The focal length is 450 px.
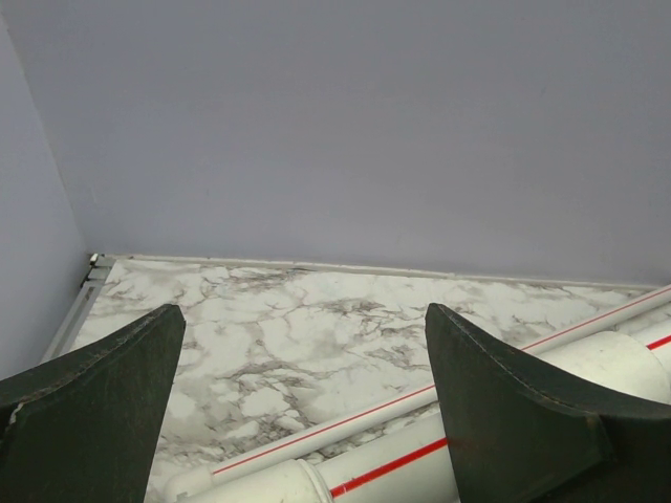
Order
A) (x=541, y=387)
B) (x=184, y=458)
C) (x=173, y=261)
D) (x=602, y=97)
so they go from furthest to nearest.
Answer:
1. (x=173, y=261)
2. (x=602, y=97)
3. (x=184, y=458)
4. (x=541, y=387)

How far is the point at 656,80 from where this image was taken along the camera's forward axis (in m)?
0.577

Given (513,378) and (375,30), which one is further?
(375,30)

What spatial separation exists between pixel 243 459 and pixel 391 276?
15.36 inches

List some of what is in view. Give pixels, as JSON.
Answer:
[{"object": "pipe", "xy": [380, 452]}]

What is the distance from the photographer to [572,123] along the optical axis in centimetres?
61.3

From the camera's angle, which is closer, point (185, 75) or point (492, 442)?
point (492, 442)

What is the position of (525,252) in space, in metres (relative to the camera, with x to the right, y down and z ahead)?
(0.318, 0.001, 0.763)

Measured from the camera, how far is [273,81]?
0.572 metres

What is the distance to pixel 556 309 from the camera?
743 millimetres

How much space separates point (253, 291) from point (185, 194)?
18.1 cm

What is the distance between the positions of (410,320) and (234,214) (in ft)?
1.039

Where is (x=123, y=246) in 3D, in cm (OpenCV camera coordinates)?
(-35.5, -0.8, 74.6)

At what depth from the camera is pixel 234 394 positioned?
56.3 centimetres

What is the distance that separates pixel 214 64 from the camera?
0.557 meters

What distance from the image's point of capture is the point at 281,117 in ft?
1.984

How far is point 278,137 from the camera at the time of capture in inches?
24.52

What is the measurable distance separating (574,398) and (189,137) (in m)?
0.625
